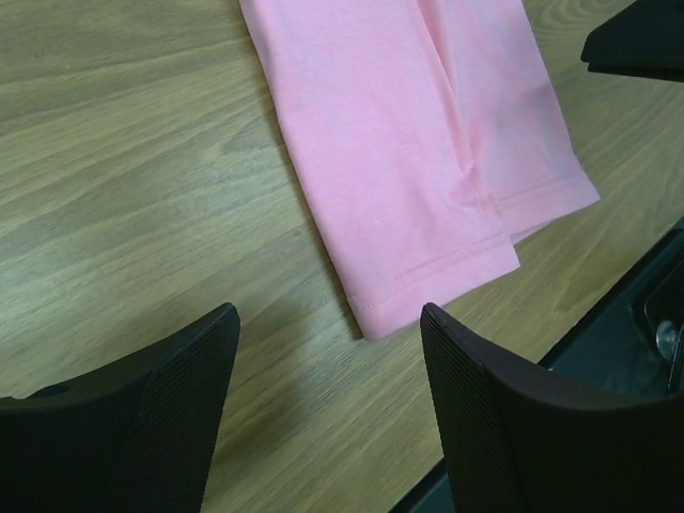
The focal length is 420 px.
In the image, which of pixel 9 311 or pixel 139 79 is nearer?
pixel 9 311

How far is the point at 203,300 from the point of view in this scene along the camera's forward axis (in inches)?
6.74

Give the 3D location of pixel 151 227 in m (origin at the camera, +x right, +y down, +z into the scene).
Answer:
(-0.077, -0.014, 0.165)

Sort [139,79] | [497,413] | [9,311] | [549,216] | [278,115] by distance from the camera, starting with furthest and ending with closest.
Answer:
[549,216]
[278,115]
[139,79]
[9,311]
[497,413]

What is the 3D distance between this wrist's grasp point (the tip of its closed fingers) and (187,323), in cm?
6.0

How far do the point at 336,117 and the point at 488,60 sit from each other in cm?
12.2

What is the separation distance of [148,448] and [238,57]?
169mm

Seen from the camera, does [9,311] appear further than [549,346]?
No

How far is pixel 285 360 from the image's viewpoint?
183mm

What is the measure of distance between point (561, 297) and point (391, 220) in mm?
138

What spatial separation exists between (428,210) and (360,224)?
0.138 ft

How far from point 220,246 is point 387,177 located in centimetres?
9.0

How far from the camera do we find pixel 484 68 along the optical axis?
0.26 meters

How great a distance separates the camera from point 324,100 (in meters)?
0.20

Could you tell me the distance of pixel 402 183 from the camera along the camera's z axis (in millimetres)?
217

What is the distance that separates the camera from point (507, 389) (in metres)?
0.07

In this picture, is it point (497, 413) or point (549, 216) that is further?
point (549, 216)

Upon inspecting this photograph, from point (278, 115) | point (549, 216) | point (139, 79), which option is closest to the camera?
point (139, 79)

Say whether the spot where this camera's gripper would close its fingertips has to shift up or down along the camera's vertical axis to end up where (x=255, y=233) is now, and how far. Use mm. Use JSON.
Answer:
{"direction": "up", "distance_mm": 31}

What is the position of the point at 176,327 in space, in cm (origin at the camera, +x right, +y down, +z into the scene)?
(-6.7, 2.6, 16.5)

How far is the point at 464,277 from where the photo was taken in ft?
0.73

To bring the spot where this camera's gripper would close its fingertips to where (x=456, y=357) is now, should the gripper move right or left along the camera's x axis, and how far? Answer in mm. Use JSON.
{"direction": "right", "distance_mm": 34}

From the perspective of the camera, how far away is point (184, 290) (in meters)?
0.17

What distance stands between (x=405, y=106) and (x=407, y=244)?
7.5 cm

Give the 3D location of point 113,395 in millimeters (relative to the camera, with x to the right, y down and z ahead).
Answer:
(-40, 23, 71)

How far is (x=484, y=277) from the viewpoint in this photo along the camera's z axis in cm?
22.5

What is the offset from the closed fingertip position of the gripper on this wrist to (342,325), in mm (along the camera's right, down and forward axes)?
(5, 11, 49)
